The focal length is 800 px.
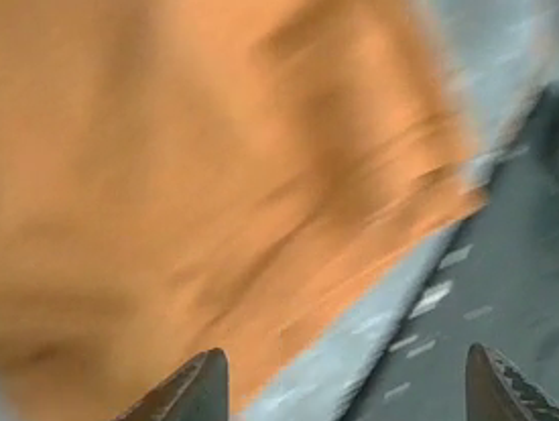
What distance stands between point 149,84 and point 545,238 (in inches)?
6.34

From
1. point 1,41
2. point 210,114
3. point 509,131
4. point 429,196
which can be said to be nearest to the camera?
point 1,41

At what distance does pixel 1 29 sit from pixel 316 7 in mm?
92

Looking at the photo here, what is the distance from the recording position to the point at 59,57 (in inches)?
8.38

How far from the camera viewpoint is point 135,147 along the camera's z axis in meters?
0.223

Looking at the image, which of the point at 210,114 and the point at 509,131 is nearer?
the point at 210,114

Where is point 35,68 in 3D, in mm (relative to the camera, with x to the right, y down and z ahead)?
(-61, -35, 210)

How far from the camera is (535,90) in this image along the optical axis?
29.7cm

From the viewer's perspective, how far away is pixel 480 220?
283 mm

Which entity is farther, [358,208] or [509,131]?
[509,131]

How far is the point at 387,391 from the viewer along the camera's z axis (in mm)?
265

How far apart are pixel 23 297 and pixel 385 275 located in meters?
0.116

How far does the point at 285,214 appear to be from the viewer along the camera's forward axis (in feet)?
0.808

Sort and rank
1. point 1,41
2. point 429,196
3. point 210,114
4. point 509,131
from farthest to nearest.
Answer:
point 509,131, point 429,196, point 210,114, point 1,41

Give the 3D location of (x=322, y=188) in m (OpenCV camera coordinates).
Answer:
(0.014, -0.007, 0.249)

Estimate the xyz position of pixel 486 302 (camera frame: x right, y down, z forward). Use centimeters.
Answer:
(7.6, 3.3, 28.4)

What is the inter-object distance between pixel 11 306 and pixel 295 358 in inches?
3.44

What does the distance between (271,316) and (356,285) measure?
0.033 metres

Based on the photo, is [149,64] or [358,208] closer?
[149,64]

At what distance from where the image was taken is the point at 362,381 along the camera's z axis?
26.1 centimetres

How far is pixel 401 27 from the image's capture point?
0.847 feet

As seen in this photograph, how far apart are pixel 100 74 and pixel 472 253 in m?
0.142

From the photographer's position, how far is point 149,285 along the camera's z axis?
0.225m
